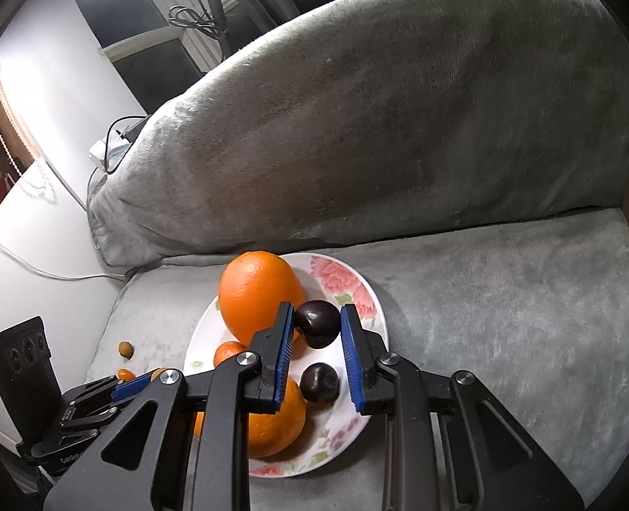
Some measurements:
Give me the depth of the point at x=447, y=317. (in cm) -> 15.2 cm
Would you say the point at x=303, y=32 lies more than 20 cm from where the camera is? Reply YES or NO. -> NO
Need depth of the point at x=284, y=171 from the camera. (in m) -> 0.184 m
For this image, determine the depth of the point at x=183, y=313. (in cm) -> 29.7 cm
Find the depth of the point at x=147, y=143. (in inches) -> 7.7 in
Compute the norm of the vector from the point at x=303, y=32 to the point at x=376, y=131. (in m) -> 0.080 m
